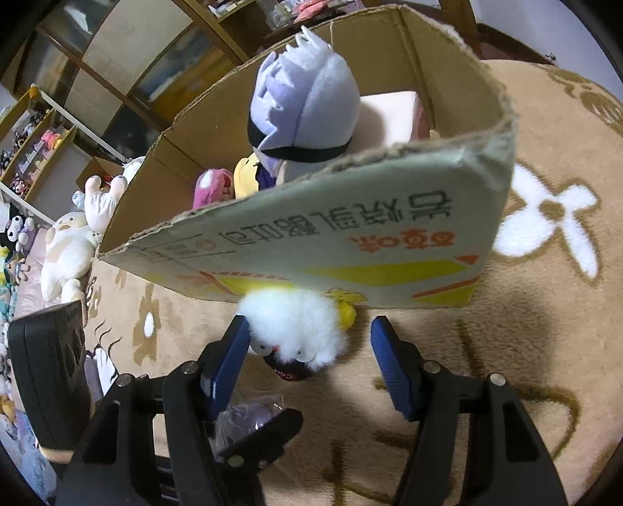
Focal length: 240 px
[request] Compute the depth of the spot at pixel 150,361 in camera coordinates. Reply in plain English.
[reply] In camera coordinates, the spot at pixel 150,361 has a depth of 23 centimeters.
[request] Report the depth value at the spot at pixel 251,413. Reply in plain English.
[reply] From the viewpoint of this photo, the spot at pixel 251,413 is 13 centimeters away.
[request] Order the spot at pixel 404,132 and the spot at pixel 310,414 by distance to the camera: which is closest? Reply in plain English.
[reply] Of the spot at pixel 310,414 and the spot at pixel 404,132, the one nearer the lens is the spot at pixel 404,132.
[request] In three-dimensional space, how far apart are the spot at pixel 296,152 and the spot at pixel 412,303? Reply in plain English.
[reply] A straight line from the spot at pixel 296,152 to the spot at pixel 412,303 would be 9 centimeters long.
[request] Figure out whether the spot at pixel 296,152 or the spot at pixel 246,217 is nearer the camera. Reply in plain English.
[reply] When the spot at pixel 246,217 and the spot at pixel 296,152 are compared by distance to the camera, the closer is the spot at pixel 246,217.
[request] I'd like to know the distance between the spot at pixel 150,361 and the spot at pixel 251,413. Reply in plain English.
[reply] The vector from the spot at pixel 150,361 to the spot at pixel 251,413 has a length of 19 centimeters.
